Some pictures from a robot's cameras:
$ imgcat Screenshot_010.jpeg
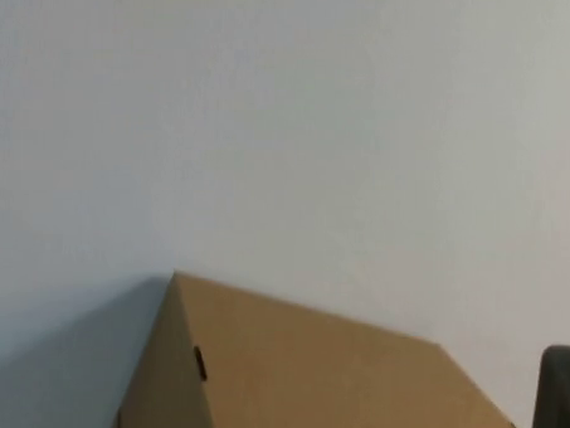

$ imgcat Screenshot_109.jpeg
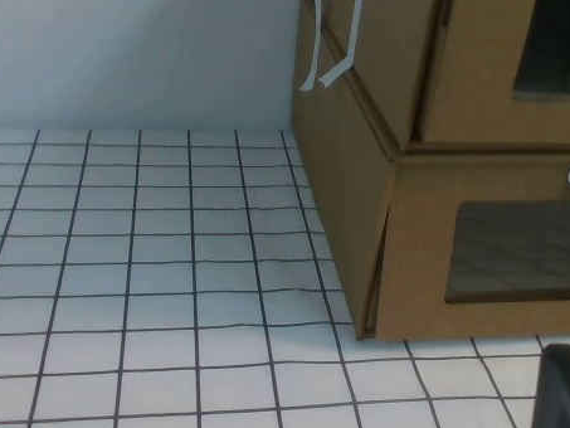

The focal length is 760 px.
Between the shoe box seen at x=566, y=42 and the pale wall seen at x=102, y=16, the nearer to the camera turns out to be the shoe box.
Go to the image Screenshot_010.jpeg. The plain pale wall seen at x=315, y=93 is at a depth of 22.5 inches.
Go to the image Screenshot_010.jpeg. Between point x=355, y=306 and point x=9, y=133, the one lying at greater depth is point x=355, y=306.
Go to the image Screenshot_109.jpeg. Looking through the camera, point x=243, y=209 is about 26.2 inches away.
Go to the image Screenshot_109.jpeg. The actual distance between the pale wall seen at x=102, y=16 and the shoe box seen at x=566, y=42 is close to 17.8 inches.
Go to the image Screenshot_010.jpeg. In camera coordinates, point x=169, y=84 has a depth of 21.4 inches.
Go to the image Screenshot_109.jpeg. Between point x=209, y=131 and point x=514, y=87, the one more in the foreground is point x=514, y=87.
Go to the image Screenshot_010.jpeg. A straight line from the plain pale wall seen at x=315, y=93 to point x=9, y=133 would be 8.6 inches long.
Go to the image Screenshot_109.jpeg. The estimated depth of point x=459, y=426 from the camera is 18.0 inches.
